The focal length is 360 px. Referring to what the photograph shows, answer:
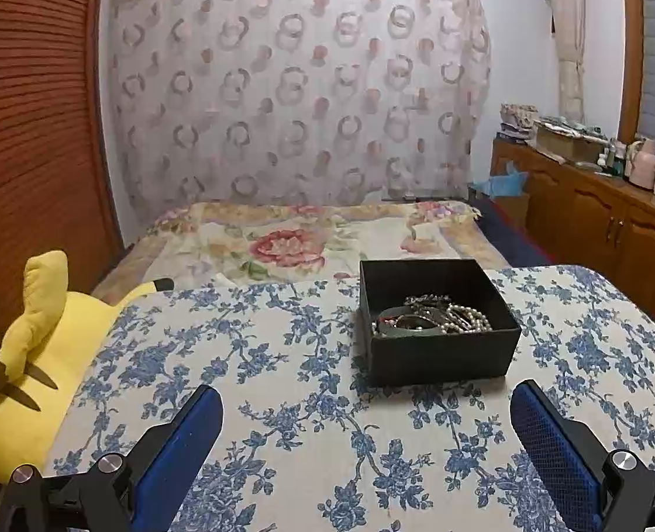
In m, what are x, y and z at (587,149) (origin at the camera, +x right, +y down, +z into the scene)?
(1.294, -0.619, 1.408)

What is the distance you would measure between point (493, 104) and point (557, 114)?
17.66 inches

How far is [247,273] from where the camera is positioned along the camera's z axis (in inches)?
40.42

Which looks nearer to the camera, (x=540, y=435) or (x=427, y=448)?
(x=540, y=435)

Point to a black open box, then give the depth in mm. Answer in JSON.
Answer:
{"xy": [440, 348], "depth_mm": 270}

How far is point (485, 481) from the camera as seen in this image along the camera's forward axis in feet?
0.659

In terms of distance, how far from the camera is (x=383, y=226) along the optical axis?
1.324 meters

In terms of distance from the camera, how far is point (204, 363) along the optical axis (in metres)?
0.324

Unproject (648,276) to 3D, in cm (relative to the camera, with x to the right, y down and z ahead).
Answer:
(124.8, 2.2, 99.1)

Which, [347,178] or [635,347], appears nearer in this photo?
[635,347]

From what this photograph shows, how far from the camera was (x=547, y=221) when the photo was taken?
164.3 centimetres

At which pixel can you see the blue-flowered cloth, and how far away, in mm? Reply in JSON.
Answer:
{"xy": [309, 472], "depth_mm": 223}

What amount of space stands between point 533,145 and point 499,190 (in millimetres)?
357

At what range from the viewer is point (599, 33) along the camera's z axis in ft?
4.335

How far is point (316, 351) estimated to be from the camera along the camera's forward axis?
0.338 meters

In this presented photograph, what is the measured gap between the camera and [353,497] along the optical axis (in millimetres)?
202

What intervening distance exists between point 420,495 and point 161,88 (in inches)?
87.68

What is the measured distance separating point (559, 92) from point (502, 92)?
1.268 feet

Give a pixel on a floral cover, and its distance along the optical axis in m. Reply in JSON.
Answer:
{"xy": [309, 237], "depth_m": 1.256}

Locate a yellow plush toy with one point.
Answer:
[40,348]

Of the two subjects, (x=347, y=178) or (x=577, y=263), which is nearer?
(x=577, y=263)
